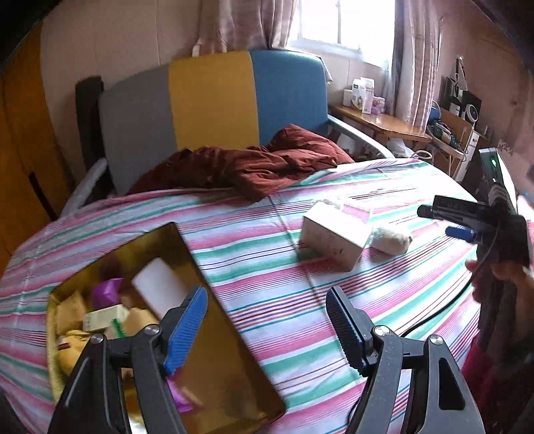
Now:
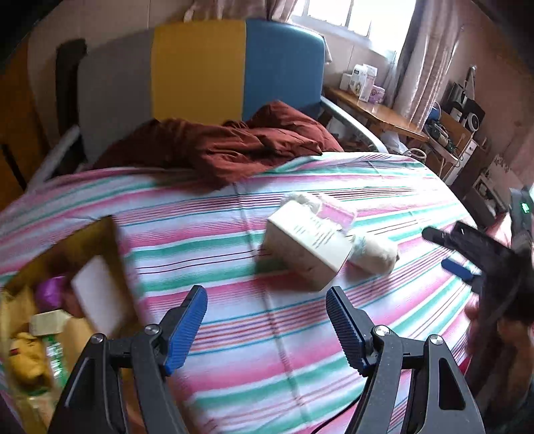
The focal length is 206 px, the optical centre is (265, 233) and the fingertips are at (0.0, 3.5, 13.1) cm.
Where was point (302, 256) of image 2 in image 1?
[332, 242]
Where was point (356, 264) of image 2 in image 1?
[378, 249]
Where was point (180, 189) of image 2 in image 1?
[224, 203]
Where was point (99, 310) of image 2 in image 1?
[163, 301]
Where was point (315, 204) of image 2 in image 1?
[338, 204]
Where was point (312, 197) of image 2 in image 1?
[335, 199]
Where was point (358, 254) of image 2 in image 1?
[377, 238]
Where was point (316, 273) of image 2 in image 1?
[346, 254]
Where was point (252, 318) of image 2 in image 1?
[299, 294]
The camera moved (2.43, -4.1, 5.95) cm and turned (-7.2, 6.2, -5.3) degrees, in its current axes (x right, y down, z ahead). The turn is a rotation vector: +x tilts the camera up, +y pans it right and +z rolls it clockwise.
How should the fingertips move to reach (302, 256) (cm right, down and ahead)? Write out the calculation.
In image 1: (332, 242)
Lens distortion: small
Corrected for the turn = (332, 242) rotated by (7.2, -6.2, 5.3) degrees = (308, 221)
Parallax in y = 221 - 256 = -35 px
Pixels from centre = 221 - 233 = -12 px
Depth = (focal length × move down - pixels from centre × move ahead) / parallax = (206 × (-4.1) - (-12) × 5.95) / (-35) = (-844.6 - (-71.4)) / (-35) = -773.2 / (-35) = 22.1 cm
Right of the camera = (x - centre x) × depth / focal length = (302 - 265) × 22.1 / 206 = 4.0 cm
Down from the camera = (y - centre y) × depth / focal length = (256 - 233) × 22.1 / 206 = 2.5 cm
From the fingertips = (right, down, depth) - fingertips = (4.0, 2.5, 22.1) - (0.0, 3.5, 13.1) = (4.0, -1.0, 9.0) cm
Between the fingers? no
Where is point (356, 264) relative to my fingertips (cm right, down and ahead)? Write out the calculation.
In image 1: (378, 249)
Lens distortion: noticeable, but triangulation still works here
Corrected for the turn = (378, 249) rotated by (7.2, -6.2, 5.3) degrees = (349, 232)
Parallax in y = 232 - 264 = -32 px
Pixels from centre = 232 - 233 = -1 px
Depth = (focal length × move down - pixels from centre × move ahead) / parallax = (206 × (-4.1) - (-1) × 5.95) / (-32) = (-844.6 - (-5.95)) / (-32) = -838.65 / (-32) = 26.2 cm
Right of the camera ≈ 12.6 cm
Down from the camera ≈ 4.3 cm
From the fingertips = (right, down, depth) - fingertips = (12.6, 4.3, 26.2) - (0.0, 3.5, 13.1) = (12.6, 0.8, 13.1) cm
Between the fingers? no
